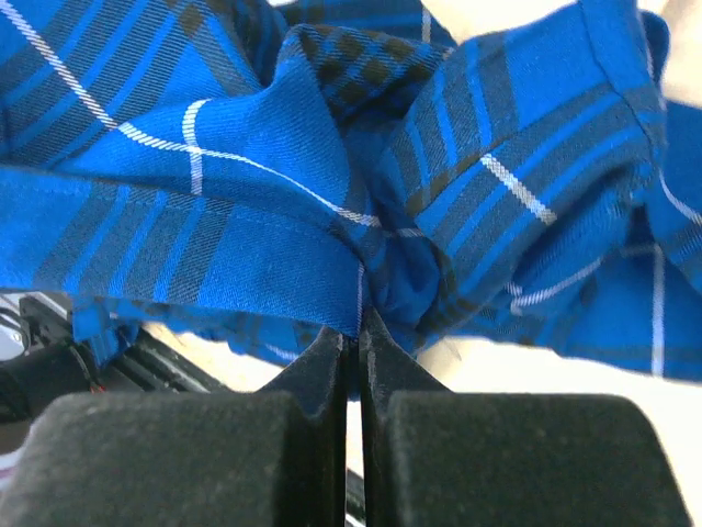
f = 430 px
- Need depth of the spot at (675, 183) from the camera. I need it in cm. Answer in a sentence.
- The camera is separated from the spot at (675, 183) by 16.5 centimetres.
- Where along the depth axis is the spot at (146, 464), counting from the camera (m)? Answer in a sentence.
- The spot at (146, 464) lies at roughly 0.031 metres from the camera.
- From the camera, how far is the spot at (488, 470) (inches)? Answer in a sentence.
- The distance from the camera to the spot at (488, 470) is 1.2 inches.
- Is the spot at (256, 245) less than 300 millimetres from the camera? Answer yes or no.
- Yes.
